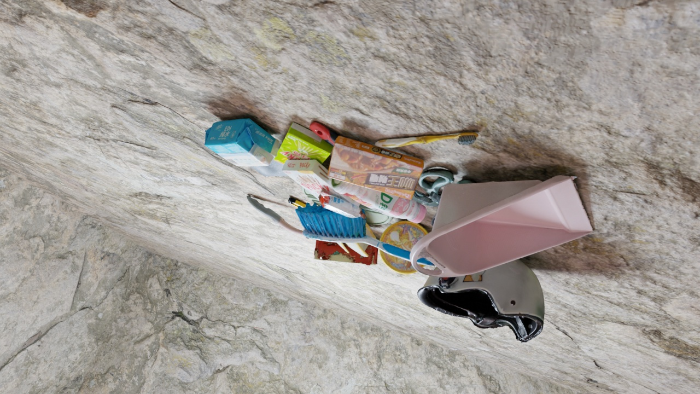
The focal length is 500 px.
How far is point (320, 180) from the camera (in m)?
0.983
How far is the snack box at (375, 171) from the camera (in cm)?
85.7
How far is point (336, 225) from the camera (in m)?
1.181
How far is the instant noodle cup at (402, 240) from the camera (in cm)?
116.3
